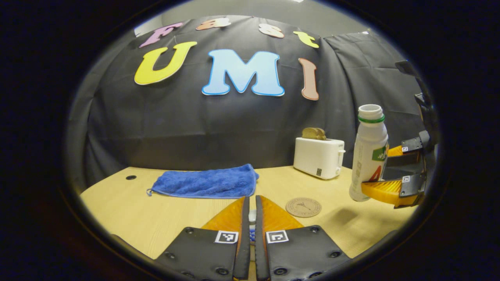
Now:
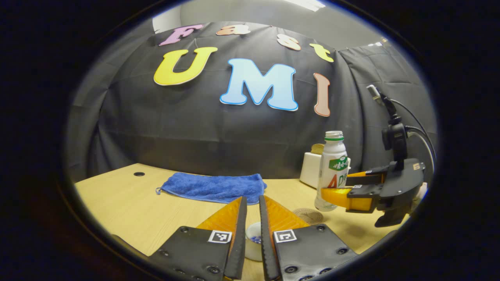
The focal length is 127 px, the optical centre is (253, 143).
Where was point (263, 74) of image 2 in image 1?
[245, 62]
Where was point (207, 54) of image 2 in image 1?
[186, 49]
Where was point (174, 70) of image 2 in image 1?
[154, 68]
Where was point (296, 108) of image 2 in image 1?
[282, 93]
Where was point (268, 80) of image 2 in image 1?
[250, 68]
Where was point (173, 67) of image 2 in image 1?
[153, 65]
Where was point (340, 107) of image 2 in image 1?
[329, 92]
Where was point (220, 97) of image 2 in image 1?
[202, 89]
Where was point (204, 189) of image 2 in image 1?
[194, 185]
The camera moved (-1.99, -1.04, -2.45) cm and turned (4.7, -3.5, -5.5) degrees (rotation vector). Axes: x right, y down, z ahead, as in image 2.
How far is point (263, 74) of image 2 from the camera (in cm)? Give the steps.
Match in image 1: (245, 62)
Lens distortion: too large to triangulate
Estimated depth ≈ 62.7 cm
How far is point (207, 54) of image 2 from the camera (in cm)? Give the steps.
Match in image 1: (186, 49)
Lens distortion: too large to triangulate
Estimated depth ≈ 53.2 cm
